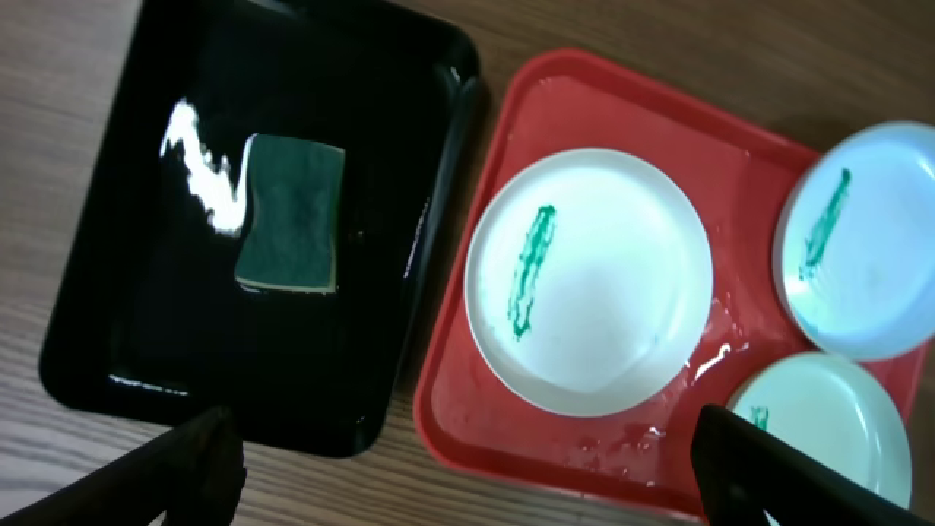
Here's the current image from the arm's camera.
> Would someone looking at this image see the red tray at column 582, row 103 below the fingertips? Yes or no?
no
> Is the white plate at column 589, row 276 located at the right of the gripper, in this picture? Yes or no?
yes
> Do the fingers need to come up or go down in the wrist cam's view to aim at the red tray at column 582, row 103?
up
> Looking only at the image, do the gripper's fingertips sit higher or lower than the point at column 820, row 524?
higher
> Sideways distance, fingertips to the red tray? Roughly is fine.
0.08 meters right
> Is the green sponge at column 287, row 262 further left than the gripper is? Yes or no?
yes
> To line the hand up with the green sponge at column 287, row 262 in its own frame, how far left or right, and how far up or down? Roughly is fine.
0.11 meters left / 0.06 meters down
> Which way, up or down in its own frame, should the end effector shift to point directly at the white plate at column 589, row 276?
down
